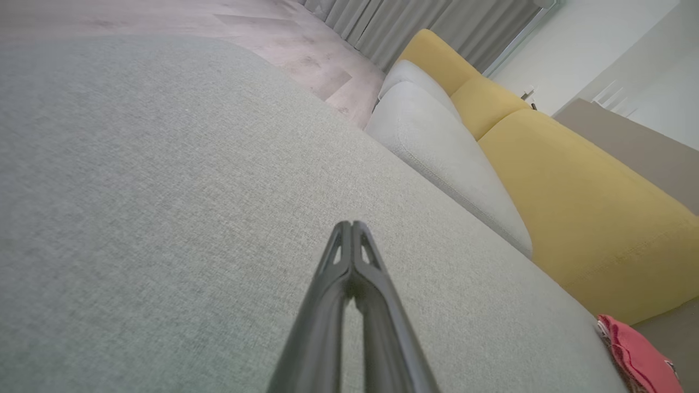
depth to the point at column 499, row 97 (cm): 166
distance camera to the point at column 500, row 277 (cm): 34
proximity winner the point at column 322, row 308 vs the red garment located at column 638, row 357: point at column 322, row 308
